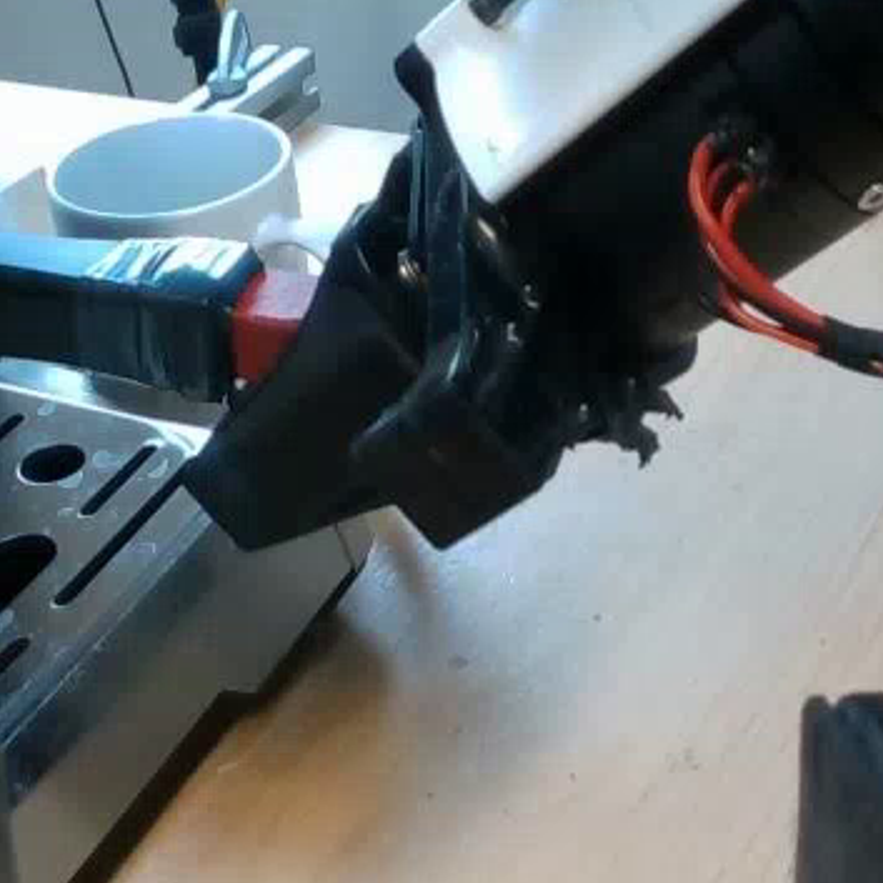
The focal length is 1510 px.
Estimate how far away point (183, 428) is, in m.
0.43
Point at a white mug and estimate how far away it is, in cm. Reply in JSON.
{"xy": [191, 176], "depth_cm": 52.6}
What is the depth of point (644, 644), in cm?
42.1
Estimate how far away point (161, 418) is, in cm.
43.8
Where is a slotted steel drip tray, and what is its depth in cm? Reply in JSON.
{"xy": [6, 579], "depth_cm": 39.4}
